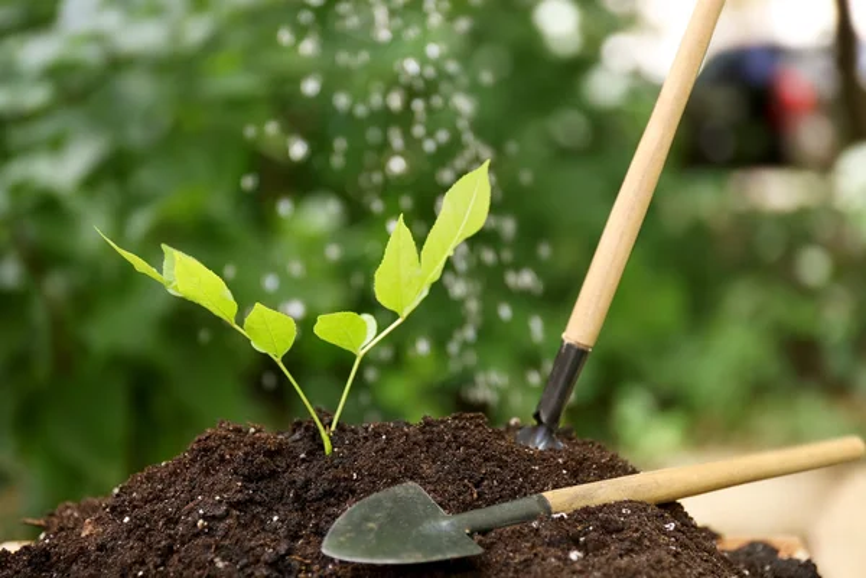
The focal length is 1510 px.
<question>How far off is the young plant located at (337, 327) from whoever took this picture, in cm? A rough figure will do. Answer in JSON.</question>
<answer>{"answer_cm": 63}</answer>
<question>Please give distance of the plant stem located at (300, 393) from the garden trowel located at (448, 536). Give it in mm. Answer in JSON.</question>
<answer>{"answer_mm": 92}</answer>
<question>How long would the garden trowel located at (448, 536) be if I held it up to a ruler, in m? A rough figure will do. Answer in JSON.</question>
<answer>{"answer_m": 0.22}</answer>
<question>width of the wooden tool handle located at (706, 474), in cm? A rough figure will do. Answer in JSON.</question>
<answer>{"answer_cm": 1}</answer>
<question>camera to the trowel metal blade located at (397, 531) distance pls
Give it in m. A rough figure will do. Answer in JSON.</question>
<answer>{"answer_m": 0.60}</answer>
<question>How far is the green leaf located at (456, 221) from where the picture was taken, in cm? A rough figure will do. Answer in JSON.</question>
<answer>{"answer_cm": 64}</answer>
